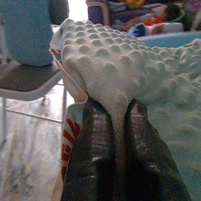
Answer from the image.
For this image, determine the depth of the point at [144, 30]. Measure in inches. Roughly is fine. 47
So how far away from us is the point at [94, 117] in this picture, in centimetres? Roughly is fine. 7
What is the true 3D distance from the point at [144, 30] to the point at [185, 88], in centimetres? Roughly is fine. 121
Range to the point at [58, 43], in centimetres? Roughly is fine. 17
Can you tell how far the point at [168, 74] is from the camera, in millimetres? 121
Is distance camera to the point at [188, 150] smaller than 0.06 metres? No.
